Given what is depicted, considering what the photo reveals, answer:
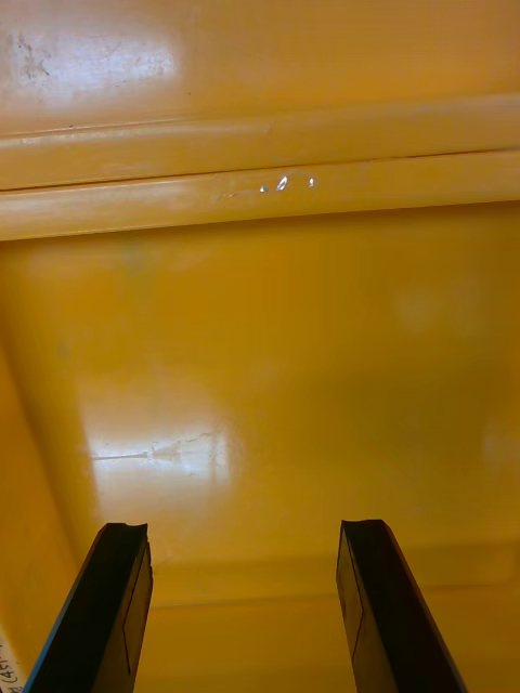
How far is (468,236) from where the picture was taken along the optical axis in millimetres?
202

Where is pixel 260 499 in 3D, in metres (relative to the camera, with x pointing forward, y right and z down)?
(0.264, 0.007, 0.102)

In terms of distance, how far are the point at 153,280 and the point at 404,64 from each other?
14.6cm

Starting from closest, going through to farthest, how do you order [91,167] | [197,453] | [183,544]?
[91,167] → [197,453] → [183,544]

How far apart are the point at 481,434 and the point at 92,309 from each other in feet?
0.748

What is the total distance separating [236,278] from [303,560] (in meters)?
0.198

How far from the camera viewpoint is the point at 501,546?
280mm

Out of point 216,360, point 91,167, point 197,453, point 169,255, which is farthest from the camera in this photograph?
point 197,453

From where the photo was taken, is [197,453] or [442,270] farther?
[197,453]

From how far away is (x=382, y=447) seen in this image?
24.9cm

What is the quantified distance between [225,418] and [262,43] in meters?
0.181

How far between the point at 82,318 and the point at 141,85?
112mm

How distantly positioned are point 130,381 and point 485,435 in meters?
0.206

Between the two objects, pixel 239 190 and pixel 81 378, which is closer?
pixel 239 190

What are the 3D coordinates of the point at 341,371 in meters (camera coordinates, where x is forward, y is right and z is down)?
(0.229, 0.050, 0.019)

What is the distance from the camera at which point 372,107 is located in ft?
0.409

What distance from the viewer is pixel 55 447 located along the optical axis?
0.815ft

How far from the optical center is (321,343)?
0.223 metres

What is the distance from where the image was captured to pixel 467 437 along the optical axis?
0.246 meters

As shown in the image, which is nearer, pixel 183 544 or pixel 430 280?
pixel 430 280

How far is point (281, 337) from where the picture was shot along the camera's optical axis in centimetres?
22.2

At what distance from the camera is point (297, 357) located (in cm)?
22.6

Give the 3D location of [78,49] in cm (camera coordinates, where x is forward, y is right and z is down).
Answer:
(17.3, -7.0, -11.8)
